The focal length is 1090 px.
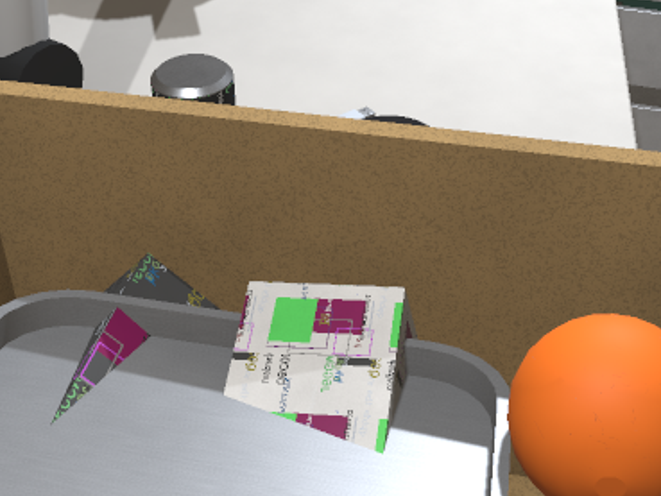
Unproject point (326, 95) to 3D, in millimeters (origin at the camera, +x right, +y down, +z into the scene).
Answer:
(-3, -131, 929)

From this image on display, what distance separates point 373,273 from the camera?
54.2cm

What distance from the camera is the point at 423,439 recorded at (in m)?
0.450

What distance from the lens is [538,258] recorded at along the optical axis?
1.684ft

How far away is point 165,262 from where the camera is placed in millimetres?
568

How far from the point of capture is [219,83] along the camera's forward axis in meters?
0.693

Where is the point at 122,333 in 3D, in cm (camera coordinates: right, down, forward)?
(-9.1, 3.7, 49.3)

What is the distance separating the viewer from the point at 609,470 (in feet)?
1.271

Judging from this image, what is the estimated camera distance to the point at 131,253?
569mm

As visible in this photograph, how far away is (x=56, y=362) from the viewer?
0.482 meters

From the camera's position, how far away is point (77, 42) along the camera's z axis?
1.009m
